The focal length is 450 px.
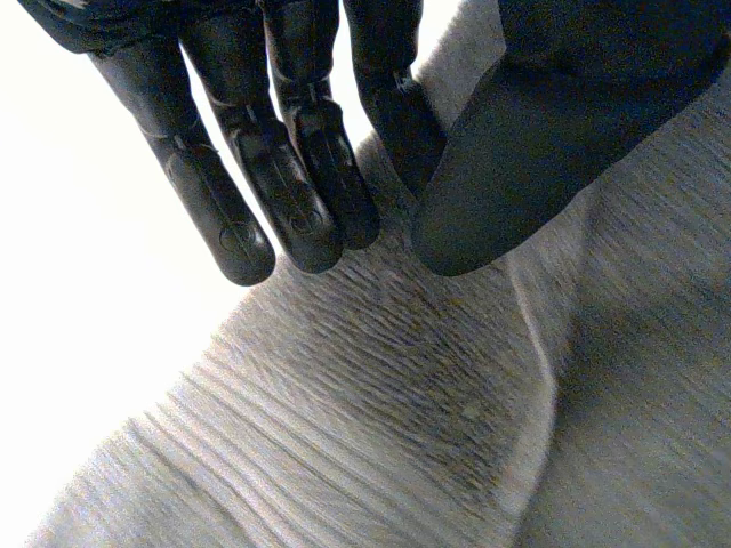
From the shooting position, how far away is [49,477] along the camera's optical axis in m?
0.471

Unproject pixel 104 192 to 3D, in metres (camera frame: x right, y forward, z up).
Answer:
(-0.301, 0.510, 0.098)

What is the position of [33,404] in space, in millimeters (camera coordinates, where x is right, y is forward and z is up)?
(-350, 467, -133)

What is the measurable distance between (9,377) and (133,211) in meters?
0.214

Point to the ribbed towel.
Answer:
[400, 400]

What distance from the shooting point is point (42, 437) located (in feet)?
1.541

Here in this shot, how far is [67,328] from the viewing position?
48.6cm

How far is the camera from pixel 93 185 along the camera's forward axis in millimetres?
505

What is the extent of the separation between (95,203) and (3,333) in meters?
0.163

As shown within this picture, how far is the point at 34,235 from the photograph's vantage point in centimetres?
47.3

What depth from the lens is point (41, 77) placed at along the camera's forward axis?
1.583 feet

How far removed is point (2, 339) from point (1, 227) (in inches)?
4.54

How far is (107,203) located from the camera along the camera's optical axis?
512mm

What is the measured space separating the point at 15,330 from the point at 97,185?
176mm

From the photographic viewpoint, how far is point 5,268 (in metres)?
0.458
